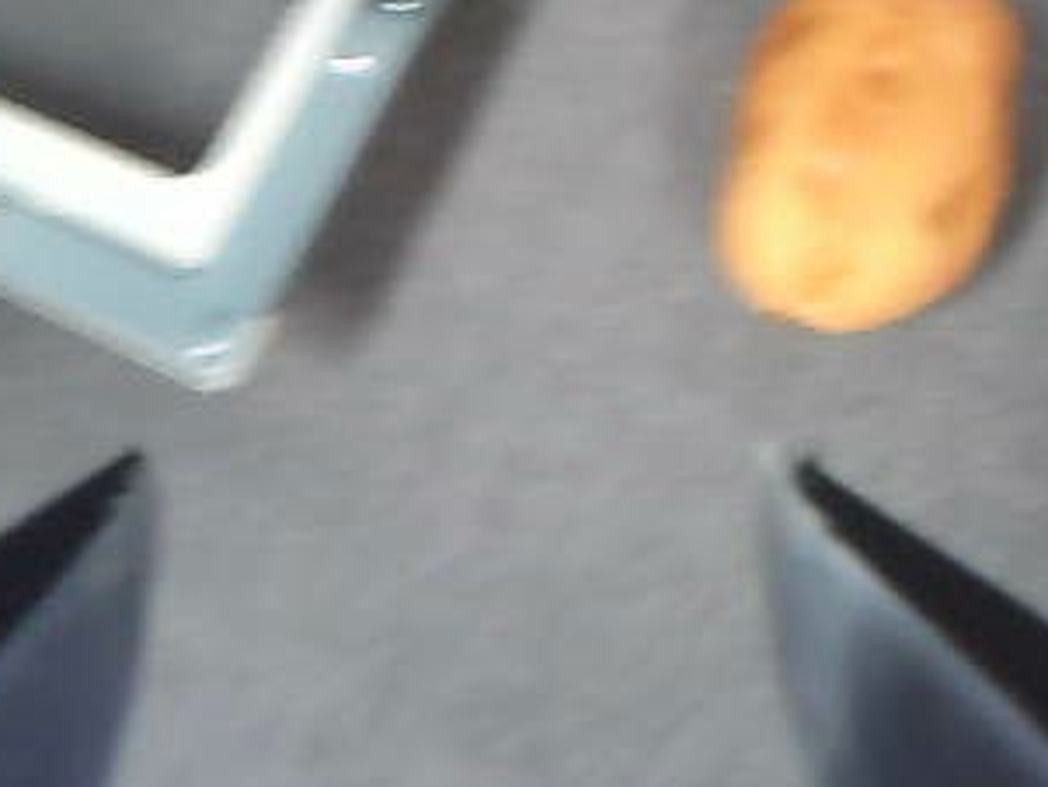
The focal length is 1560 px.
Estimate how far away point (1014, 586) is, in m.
0.354
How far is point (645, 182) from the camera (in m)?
0.402
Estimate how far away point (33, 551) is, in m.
0.106
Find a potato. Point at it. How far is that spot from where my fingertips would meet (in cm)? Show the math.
Where the fingertips would meet: pixel (479, 488), depth ≈ 13.4 cm
Potato: pixel (875, 154), depth ≈ 33.6 cm
Forward = object depth − fingertip depth = 33.6 − 13.4 = 20.2 cm
Right of the fingertips ≈ 8.5 cm
Down from the fingertips ≈ -3.2 cm
Straight-line distance = √(forward² + right² + down²) = √(20.2² + 8.5² + (-3.2)²) = 22.1 cm
